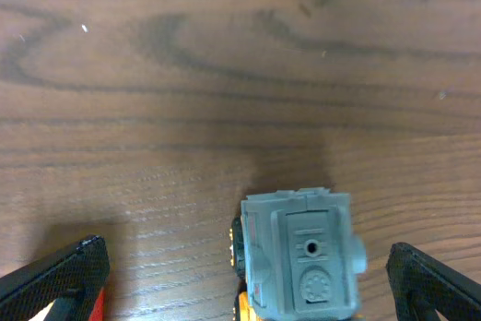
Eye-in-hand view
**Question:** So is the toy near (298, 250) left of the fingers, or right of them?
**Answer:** right

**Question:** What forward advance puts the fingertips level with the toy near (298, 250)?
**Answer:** 0.8 inches

